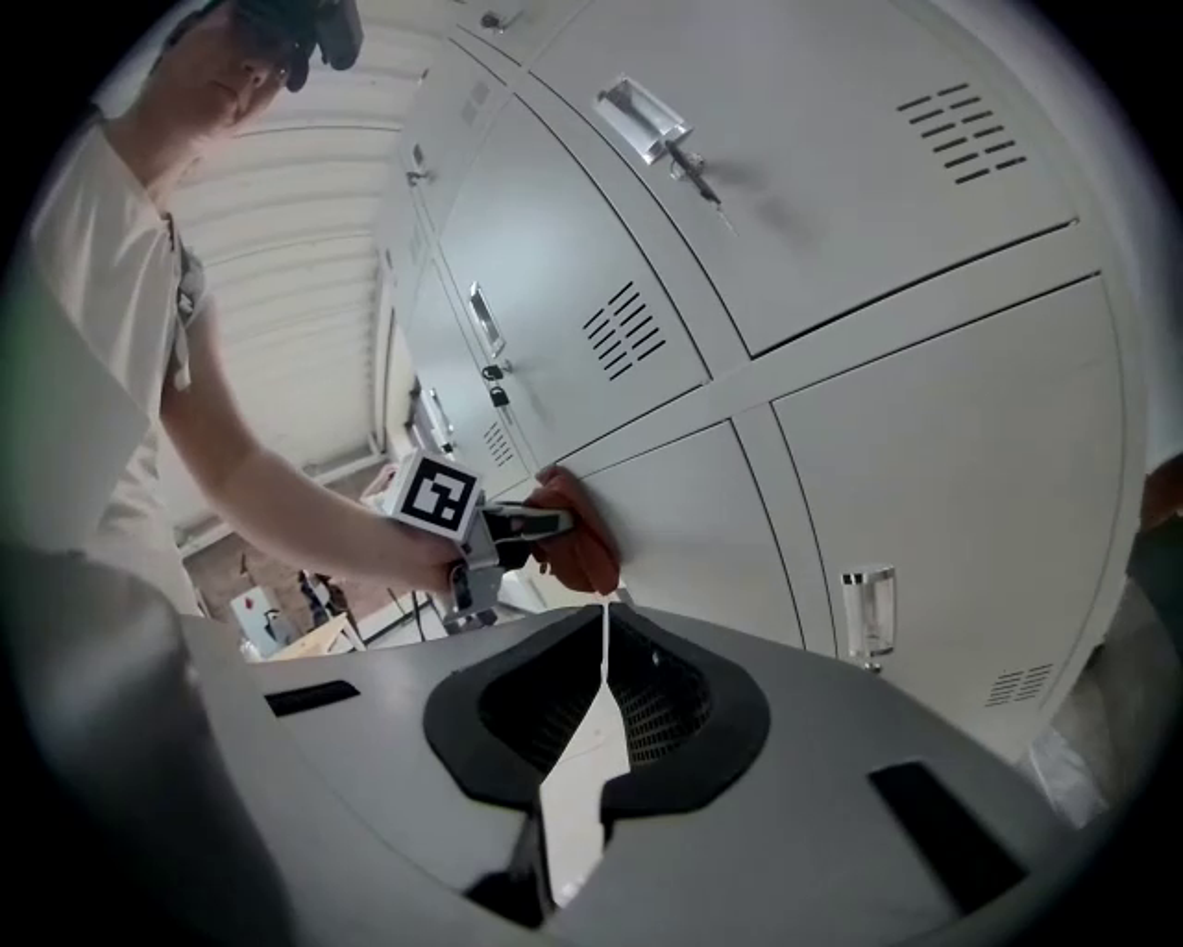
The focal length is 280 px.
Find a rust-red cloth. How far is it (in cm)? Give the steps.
Position in the image: (581, 557)
Edges: (534, 556), (599, 518)
Apparent size = √((599 − 534)² + (556 − 518)²) = 75 px
Physical size ≈ 8.9 cm
Depth = focal length × physical size ÷ apparent size = 280 × 8.9 ÷ 75 = 33.2 cm
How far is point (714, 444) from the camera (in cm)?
20.3
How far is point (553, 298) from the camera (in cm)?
25.0
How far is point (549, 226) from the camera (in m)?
0.217
